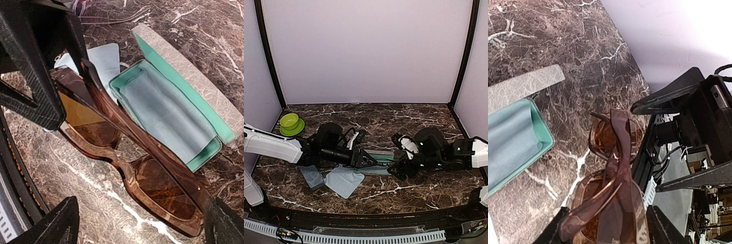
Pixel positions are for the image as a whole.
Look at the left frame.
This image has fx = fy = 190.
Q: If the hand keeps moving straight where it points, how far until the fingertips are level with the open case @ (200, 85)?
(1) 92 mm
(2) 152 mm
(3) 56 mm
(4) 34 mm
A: 1
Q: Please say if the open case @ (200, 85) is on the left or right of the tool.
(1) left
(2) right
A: 2
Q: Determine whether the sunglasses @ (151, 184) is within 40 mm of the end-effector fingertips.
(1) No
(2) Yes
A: 2
